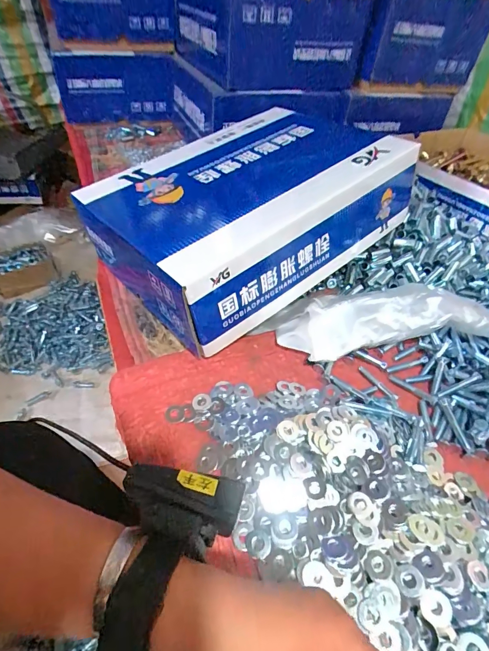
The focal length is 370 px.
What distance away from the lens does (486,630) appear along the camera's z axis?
0.28 m

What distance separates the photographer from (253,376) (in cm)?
44.8

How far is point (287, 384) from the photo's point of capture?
43.6 cm

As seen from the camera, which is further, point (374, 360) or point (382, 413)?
point (374, 360)

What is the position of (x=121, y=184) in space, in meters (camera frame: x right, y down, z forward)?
(-0.174, -0.200, 0.523)

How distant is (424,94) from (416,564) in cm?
103.8

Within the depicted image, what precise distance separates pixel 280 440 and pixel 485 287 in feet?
1.39

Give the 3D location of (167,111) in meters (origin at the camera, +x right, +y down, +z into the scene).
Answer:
(-0.210, -0.584, 1.008)

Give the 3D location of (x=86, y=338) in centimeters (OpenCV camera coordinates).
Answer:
(-42.9, 3.6, 100.7)

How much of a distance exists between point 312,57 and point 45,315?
922mm

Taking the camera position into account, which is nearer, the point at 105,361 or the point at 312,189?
the point at 312,189

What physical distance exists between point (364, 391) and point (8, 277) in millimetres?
1117

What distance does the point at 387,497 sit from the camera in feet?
1.09

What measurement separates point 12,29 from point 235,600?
5.673 feet

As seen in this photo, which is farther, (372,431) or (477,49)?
(477,49)

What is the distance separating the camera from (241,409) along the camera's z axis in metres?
0.40

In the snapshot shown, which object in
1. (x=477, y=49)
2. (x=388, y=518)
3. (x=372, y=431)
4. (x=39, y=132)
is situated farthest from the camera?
(x=39, y=132)

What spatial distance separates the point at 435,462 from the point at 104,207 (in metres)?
0.51

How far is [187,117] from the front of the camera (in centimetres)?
89.9

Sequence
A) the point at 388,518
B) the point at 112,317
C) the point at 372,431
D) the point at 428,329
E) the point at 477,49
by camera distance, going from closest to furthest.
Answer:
the point at 388,518, the point at 372,431, the point at 428,329, the point at 112,317, the point at 477,49

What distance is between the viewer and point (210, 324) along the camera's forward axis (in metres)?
0.41

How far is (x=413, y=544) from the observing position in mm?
310

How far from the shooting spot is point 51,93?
1.36 m
